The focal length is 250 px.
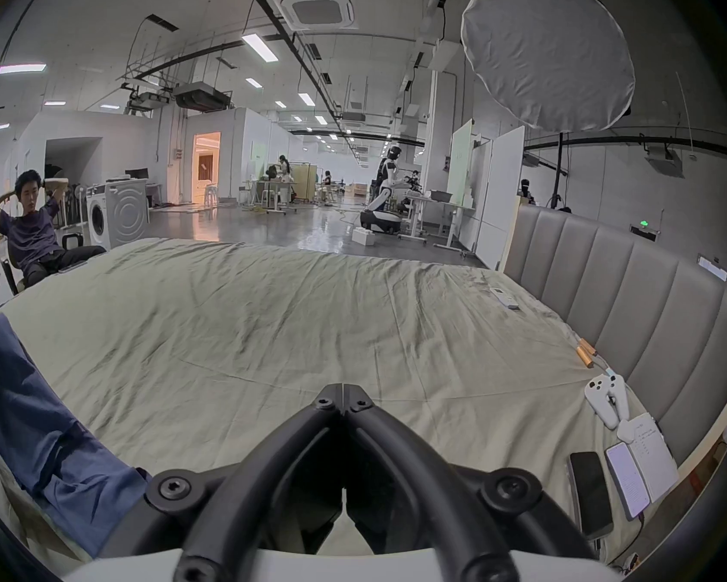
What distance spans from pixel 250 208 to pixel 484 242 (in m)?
5.154

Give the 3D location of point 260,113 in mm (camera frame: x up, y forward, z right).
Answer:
(5631, 5955, -3168)

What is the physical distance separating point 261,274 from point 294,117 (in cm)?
800.8

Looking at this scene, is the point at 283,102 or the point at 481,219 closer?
the point at 481,219

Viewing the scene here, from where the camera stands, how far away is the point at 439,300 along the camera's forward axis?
703 millimetres

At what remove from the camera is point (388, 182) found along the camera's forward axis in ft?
12.385

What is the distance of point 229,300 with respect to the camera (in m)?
0.542

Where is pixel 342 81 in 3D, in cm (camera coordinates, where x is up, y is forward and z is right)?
(643.9, 571.8, -52.1)

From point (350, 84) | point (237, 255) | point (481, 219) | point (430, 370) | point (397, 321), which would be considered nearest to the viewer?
point (430, 370)

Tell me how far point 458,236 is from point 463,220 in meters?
0.327

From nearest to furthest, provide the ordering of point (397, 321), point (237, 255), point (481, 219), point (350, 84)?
point (397, 321) → point (237, 255) → point (481, 219) → point (350, 84)

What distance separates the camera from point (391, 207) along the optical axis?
451.9 cm

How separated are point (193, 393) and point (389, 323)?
422 millimetres

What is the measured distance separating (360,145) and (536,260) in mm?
6978

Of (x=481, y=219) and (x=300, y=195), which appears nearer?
(x=481, y=219)

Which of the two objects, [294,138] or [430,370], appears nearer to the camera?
[430,370]

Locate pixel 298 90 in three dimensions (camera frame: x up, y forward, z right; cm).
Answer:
(586.5, 539.7, -178.4)

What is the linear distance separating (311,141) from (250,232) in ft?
15.010

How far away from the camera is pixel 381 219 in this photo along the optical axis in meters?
3.980

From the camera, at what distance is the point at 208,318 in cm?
45.4

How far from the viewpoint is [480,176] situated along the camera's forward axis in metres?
3.187

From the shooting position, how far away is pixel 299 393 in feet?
1.107

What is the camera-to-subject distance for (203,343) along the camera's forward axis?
0.385 metres
